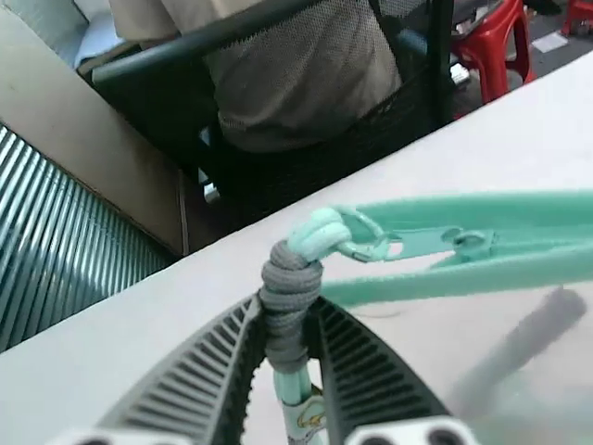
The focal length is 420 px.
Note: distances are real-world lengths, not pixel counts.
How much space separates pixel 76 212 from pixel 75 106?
370mm

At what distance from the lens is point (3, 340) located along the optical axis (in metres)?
0.654

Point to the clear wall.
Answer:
(534, 329)

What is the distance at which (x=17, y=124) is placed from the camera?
0.917 m

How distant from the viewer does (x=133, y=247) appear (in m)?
1.085

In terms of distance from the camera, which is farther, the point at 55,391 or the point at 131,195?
the point at 131,195

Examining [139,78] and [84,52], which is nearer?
[139,78]

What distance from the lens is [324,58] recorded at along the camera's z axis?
0.598m

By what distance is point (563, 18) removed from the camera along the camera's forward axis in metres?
1.780

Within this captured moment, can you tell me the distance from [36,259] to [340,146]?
2.016ft

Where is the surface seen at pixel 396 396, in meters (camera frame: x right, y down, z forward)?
(0.020, 0.035, 0.085)

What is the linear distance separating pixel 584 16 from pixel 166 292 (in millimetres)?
1877

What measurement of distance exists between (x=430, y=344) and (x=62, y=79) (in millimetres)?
1238

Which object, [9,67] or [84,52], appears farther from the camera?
[84,52]

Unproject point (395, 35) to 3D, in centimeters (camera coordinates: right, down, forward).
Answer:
(14.4, -27.6, 61.6)

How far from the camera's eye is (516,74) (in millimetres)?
1460

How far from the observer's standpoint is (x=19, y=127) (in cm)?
92.2

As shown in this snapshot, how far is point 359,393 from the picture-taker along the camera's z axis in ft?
0.285
